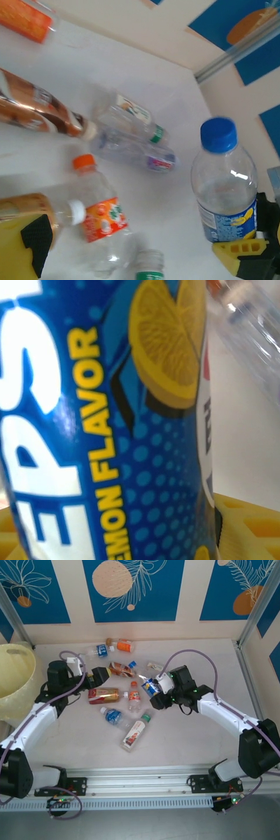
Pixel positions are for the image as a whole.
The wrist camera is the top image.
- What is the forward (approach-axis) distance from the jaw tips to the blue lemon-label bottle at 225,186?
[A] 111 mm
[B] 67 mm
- [A] 111 mm
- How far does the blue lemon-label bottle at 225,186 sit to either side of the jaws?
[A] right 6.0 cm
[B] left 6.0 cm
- [A] right 6.0 cm
